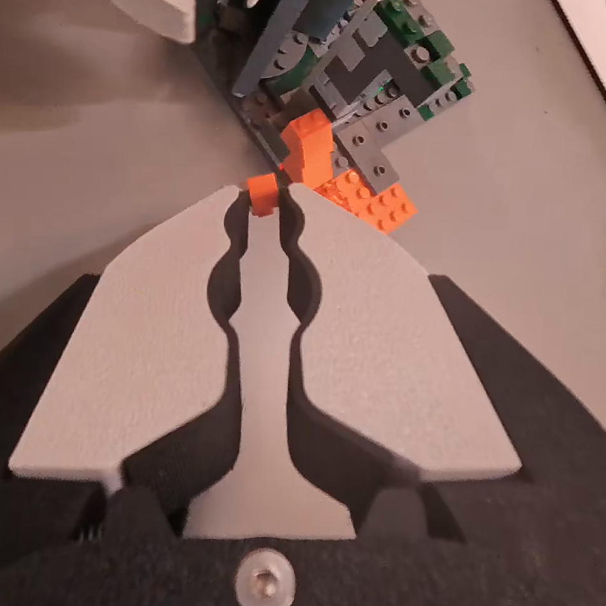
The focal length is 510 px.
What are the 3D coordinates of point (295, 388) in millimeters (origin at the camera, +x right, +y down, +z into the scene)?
(-2, 11, 77)

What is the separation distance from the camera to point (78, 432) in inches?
2.71

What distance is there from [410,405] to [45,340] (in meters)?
0.057

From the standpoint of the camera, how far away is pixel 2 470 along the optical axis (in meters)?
0.065

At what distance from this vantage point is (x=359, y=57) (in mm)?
161

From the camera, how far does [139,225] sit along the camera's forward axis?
17.6 centimetres

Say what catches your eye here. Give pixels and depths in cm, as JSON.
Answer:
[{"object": "small orange brick", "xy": [262, 191], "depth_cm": 13.7}, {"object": "lego build", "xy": [354, 38], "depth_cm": 15.8}]

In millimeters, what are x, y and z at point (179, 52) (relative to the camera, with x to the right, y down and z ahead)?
(-52, -105, 194)

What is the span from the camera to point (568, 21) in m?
0.313

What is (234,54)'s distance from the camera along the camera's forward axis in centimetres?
19.2

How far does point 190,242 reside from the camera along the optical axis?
0.101 metres

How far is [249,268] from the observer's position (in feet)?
0.631
